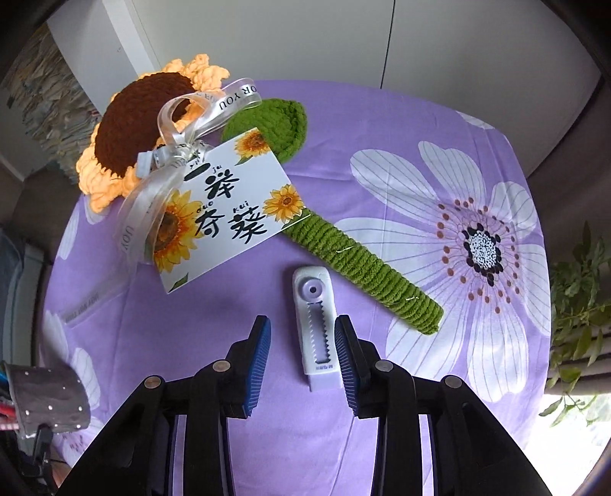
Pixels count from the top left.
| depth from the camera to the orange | Orange not visible. |
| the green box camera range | Not in the image. |
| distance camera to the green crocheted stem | 0.135 m. |
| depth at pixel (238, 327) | 0.149 m. |
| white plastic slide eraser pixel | (317, 332) |
